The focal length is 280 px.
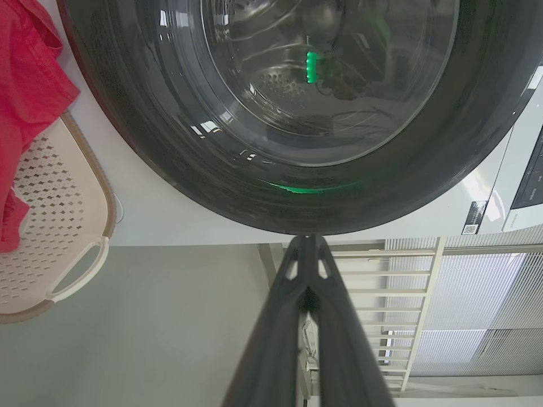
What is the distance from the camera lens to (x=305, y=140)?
1.195 ft

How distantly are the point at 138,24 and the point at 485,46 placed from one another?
1.111 ft

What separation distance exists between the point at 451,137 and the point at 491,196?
145 millimetres

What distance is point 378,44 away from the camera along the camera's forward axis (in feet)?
0.969

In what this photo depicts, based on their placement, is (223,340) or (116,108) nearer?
(116,108)

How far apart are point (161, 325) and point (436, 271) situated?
125.5cm

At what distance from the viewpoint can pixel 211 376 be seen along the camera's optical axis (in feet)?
3.320

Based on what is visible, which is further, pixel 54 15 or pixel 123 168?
pixel 123 168

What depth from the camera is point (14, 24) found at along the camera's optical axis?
0.278m

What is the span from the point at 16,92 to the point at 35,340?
375 mm

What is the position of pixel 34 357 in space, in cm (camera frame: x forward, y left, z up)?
(45.0, 36.1, -23.6)

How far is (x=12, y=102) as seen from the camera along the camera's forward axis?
0.997 ft

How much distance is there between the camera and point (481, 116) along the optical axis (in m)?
0.257

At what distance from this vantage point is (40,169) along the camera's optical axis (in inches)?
16.26

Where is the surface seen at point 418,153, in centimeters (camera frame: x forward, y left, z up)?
(29.9, -17.1, 5.8)

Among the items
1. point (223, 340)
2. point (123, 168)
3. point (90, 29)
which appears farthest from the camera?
point (223, 340)

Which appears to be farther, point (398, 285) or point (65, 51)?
point (398, 285)

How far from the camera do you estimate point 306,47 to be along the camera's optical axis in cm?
31.9

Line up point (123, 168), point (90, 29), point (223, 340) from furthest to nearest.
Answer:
point (223, 340), point (123, 168), point (90, 29)

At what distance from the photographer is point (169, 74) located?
307 millimetres

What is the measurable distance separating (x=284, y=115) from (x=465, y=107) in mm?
214

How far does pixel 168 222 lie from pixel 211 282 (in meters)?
0.663

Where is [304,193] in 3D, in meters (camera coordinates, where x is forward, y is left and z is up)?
(0.352, -0.043, 0.014)
